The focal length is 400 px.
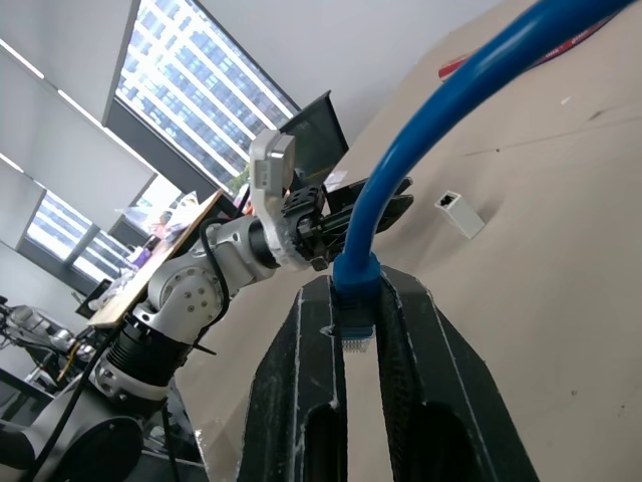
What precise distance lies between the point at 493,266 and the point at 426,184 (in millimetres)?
163

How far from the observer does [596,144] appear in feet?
0.88

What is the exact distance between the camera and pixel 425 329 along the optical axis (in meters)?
0.07

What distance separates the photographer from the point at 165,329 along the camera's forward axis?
320mm

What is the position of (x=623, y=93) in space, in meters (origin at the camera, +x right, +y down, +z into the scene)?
(0.221, -0.105, 0.281)

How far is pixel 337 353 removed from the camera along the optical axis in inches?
2.58

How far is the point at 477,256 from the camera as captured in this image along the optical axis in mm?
281

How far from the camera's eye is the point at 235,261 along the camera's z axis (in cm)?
35.5

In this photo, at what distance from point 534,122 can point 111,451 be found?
43.7cm

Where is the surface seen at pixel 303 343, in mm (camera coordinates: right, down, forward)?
(-2, 18, 68)

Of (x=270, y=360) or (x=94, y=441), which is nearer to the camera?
(x=270, y=360)

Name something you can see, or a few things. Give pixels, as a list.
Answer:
- blue cable (356, 319)

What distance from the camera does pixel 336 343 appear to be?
68 mm

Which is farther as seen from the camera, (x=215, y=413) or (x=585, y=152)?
(x=215, y=413)

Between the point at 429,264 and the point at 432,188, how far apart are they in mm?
108

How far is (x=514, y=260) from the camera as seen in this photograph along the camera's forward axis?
0.25 metres

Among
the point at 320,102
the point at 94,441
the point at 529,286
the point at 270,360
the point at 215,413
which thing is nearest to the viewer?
the point at 270,360

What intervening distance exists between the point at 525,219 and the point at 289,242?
0.575 ft
